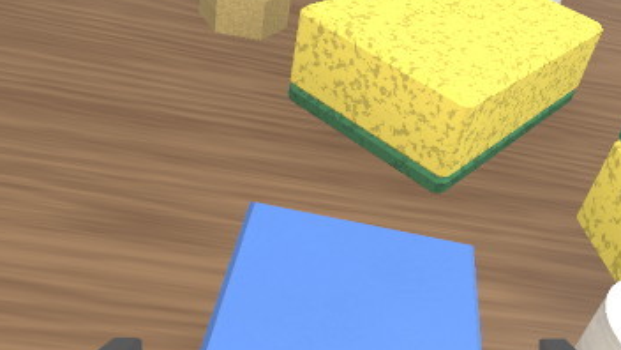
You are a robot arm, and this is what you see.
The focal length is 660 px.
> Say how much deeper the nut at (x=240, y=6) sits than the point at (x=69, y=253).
roughly 3.7 in
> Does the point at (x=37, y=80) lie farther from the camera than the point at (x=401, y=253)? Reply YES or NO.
YES
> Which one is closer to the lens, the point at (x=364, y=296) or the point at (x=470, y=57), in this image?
the point at (x=364, y=296)
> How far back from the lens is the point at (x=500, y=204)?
roughly 8.4 in
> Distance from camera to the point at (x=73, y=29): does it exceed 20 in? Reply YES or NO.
NO
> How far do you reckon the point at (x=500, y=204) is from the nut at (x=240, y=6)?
roughly 5.1 in
